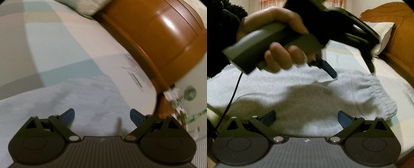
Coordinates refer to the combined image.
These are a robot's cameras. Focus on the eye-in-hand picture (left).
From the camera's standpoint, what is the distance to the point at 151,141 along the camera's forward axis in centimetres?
4.9

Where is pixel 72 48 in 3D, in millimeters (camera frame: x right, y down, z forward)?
(-79, -103, 236)

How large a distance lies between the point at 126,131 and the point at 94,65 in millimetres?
176

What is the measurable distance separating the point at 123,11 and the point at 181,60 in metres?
0.453

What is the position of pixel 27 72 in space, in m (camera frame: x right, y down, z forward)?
(-0.136, -0.027, 0.136)

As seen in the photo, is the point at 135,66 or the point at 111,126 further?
the point at 135,66

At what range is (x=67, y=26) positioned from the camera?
0.284 meters

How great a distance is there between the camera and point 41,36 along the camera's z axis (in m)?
0.193

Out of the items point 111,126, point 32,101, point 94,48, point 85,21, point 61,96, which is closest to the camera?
point 32,101

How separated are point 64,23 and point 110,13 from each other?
37.7 centimetres

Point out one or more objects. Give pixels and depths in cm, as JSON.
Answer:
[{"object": "headboard", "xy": [161, 39], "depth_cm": 40.3}]

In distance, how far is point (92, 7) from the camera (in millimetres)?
417

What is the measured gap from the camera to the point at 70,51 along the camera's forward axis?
22.7 centimetres

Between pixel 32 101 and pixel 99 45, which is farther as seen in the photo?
pixel 99 45

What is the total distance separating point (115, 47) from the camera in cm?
39.3

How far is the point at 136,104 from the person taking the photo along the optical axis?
264mm

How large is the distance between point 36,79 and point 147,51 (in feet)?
1.738

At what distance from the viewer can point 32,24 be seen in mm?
190
